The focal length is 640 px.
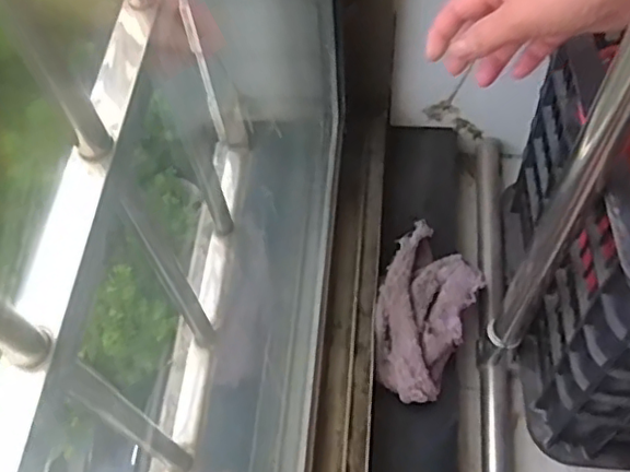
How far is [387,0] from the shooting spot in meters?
0.573

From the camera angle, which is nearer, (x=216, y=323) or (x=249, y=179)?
(x=216, y=323)

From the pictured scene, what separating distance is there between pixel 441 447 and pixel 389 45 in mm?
373

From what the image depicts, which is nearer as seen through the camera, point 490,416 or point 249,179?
point 490,416

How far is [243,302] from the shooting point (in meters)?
0.628

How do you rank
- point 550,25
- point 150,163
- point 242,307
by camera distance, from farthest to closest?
point 242,307 → point 150,163 → point 550,25

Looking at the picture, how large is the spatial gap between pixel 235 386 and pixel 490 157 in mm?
376

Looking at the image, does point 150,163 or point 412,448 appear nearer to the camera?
point 150,163

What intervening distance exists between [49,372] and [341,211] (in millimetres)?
395

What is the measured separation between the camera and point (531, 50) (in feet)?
1.447

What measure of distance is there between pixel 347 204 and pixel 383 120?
3.97 inches

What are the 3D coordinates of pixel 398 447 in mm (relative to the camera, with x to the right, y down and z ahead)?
(73, 185, 561)

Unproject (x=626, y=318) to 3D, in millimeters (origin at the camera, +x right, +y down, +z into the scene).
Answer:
(190, 50, 395)

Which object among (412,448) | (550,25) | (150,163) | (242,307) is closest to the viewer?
(550,25)

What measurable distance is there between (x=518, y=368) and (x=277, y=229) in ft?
0.880

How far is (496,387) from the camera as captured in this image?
0.595 m

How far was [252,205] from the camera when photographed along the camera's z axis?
0.680 metres

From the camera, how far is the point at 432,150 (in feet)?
2.326

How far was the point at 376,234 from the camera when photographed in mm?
627

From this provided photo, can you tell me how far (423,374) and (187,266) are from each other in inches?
11.26

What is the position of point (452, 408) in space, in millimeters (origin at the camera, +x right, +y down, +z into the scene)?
(126, 159, 593)

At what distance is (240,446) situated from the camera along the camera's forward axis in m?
0.552

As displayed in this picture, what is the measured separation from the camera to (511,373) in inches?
23.79
